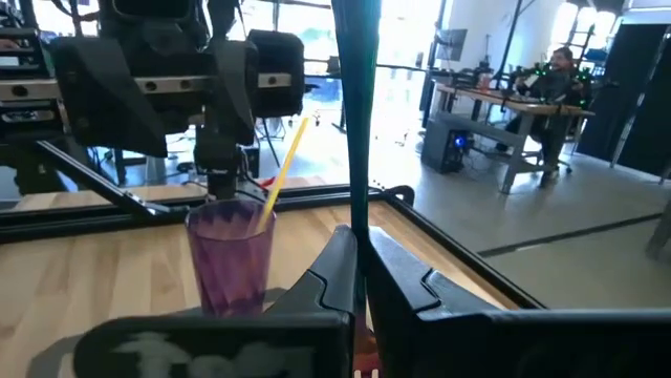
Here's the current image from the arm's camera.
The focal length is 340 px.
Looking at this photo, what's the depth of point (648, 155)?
Approx. 3.75 m

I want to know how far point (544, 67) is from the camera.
Approx. 3.33 m

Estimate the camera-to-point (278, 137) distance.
Approx. 3.94 m

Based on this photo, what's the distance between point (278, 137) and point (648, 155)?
Approx. 4.15 m

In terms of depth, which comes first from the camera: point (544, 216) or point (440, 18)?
Point (544, 216)

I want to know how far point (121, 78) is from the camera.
Approx. 0.17 m

